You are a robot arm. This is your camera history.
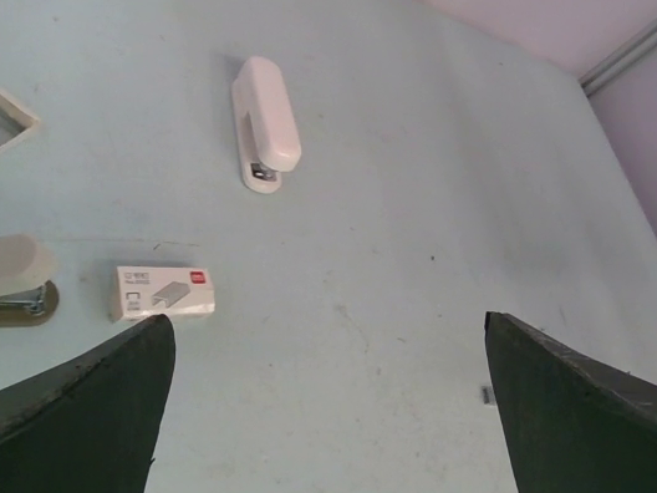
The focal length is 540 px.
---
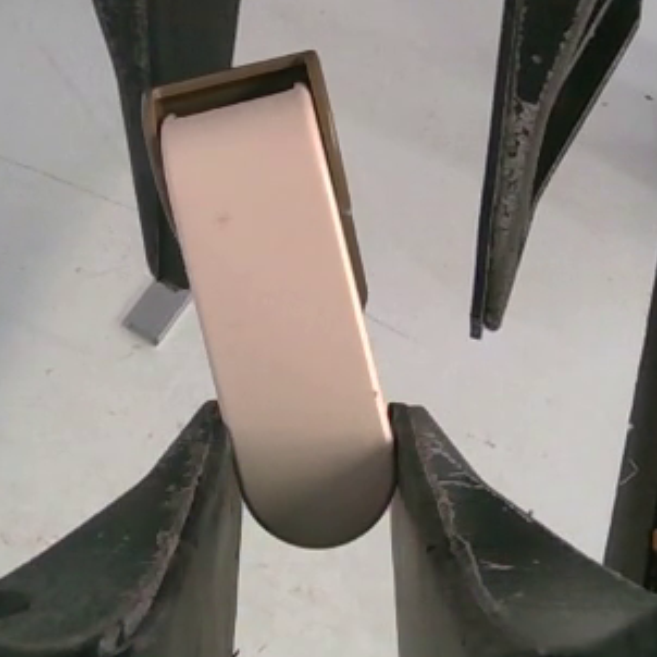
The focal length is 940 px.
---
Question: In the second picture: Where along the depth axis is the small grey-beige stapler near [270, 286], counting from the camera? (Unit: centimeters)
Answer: 12.5

